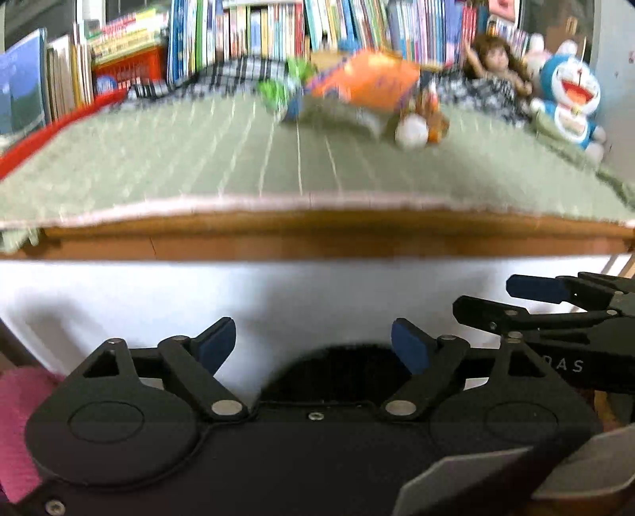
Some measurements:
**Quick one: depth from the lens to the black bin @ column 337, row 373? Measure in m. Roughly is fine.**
0.40m.

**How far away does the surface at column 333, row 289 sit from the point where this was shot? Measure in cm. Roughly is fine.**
33cm.

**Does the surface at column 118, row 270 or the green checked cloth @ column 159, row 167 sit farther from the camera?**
The surface at column 118, row 270.

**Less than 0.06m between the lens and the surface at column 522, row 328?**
No.

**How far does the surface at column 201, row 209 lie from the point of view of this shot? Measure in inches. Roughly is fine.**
8in.

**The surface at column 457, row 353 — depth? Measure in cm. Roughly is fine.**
8cm.

